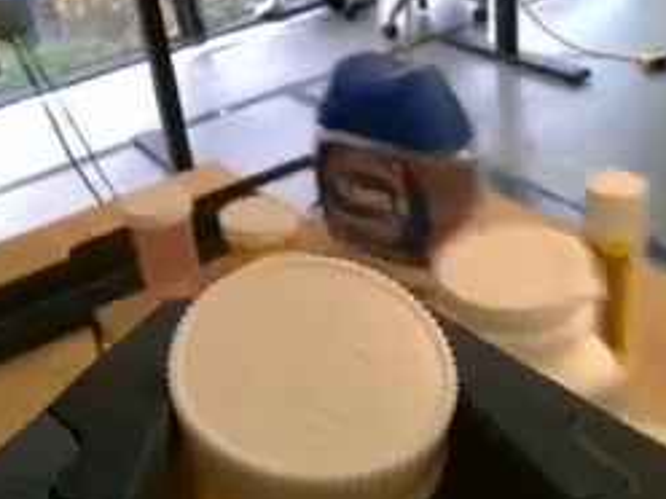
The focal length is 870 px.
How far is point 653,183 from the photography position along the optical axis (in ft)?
7.94

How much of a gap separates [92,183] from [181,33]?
50.09 inches

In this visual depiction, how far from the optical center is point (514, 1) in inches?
126.69

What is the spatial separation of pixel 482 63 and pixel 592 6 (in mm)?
658

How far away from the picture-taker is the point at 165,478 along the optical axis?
74 mm

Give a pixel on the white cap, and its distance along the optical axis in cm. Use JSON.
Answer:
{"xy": [312, 382], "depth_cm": 8.0}

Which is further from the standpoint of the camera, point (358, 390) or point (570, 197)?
point (570, 197)

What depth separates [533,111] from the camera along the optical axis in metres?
2.88

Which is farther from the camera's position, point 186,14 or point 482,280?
point 186,14

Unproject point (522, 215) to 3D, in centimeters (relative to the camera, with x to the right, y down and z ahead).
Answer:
(8.6, -1.6, 41.6)

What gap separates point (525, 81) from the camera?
3.10 metres

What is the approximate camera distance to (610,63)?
314.2 cm

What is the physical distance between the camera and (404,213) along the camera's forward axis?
1.123ft

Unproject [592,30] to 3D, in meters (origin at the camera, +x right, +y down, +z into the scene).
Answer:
(0.970, -0.834, 3.386)

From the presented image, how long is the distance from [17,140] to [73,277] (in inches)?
110.12

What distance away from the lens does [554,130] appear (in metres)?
2.75

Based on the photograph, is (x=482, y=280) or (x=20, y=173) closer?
(x=482, y=280)

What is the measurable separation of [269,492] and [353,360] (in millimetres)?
14

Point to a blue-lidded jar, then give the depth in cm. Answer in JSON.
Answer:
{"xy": [396, 159], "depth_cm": 33.3}
